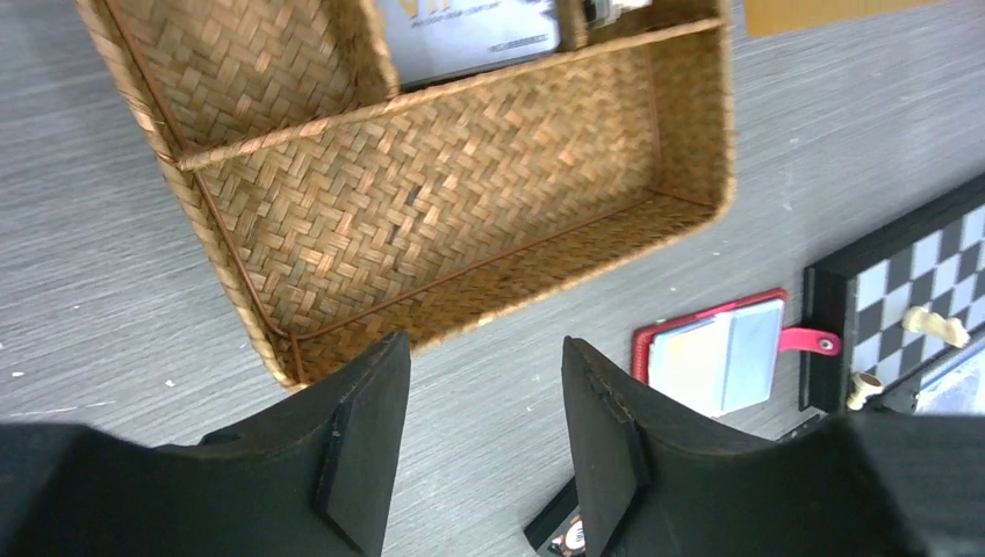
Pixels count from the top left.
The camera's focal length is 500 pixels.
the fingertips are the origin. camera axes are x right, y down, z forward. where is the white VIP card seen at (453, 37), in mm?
(-13, -121, 62)
